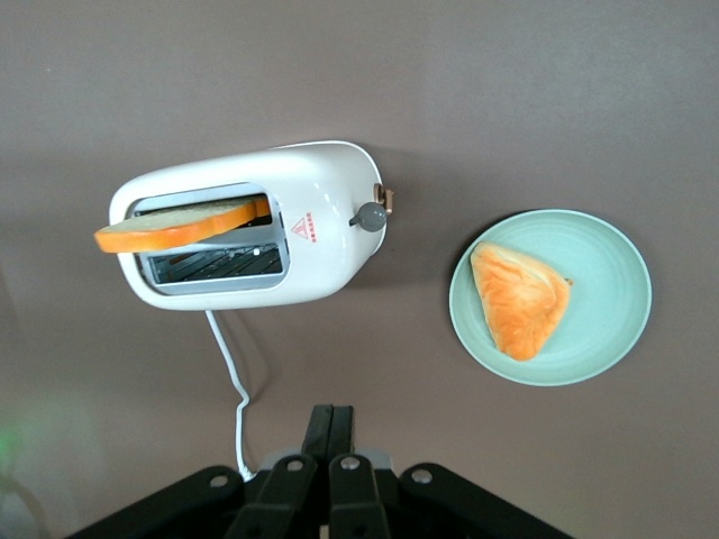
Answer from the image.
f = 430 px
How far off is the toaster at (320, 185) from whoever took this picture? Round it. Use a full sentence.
From the lens, the toaster at (320, 185) is about 33 cm away.

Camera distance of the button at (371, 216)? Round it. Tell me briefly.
The button at (371, 216) sits 35 cm from the camera.

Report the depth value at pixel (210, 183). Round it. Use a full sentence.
The distance between the camera and pixel (210, 183) comes out to 35 cm.

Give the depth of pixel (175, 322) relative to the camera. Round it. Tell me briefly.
Pixel (175, 322) is at a depth of 61 cm.

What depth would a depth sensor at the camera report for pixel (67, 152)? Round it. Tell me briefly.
From the lens, pixel (67, 152) is about 56 cm away.

